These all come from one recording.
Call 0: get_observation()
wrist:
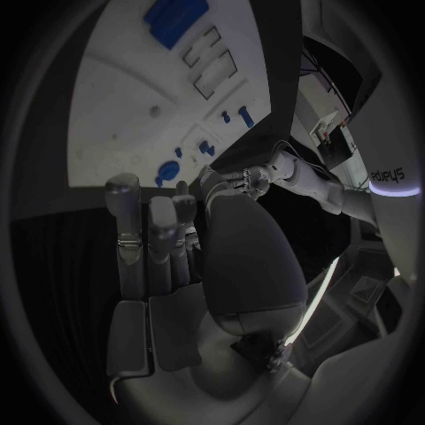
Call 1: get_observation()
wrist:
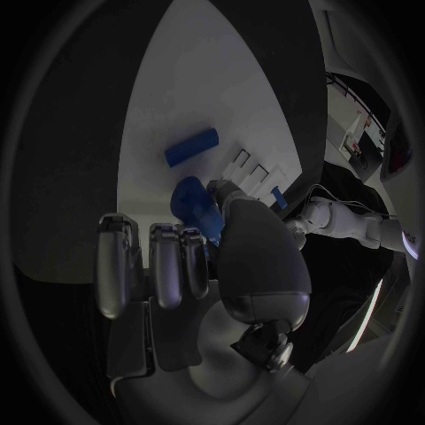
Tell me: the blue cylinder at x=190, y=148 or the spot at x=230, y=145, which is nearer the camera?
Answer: the blue cylinder at x=190, y=148
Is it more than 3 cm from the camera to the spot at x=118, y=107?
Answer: yep
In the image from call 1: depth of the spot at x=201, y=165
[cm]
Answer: approx. 13.7 cm
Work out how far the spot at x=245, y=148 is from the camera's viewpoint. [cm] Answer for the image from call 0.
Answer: approx. 42.2 cm
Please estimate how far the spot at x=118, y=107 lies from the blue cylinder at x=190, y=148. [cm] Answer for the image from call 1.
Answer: approx. 6.8 cm
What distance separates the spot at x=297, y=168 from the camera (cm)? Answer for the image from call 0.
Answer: approx. 39.8 cm
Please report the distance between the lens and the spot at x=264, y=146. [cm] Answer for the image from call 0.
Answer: approx. 47.6 cm
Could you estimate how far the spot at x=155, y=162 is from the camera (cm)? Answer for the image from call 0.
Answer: approx. 26.5 cm
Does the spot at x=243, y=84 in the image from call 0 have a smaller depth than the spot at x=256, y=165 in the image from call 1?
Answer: nope
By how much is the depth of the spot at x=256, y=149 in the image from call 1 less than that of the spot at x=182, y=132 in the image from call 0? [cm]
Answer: 8.0 cm
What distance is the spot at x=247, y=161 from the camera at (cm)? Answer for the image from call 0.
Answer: approx. 54.0 cm
